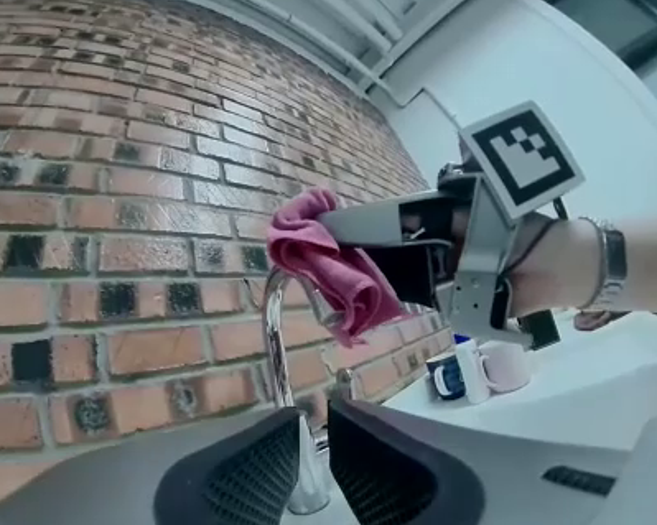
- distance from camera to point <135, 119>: 0.34 m
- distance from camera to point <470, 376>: 0.40 m
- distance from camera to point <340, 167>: 0.77 m
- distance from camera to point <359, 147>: 0.99 m
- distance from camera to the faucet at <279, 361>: 0.25 m
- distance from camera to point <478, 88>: 1.32 m
